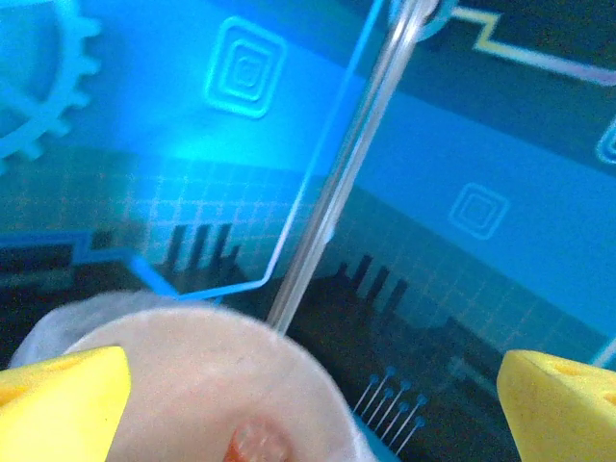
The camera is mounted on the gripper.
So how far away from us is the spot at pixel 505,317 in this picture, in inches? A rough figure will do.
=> Approximately 23 inches.
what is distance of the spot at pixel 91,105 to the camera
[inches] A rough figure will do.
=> Approximately 16 inches.
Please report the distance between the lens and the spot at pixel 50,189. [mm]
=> Approximately 410 millimeters.
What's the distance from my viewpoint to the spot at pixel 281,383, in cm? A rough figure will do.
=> Approximately 42 centimeters.
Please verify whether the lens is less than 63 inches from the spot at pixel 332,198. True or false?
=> True.
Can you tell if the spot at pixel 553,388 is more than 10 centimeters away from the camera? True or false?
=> False.
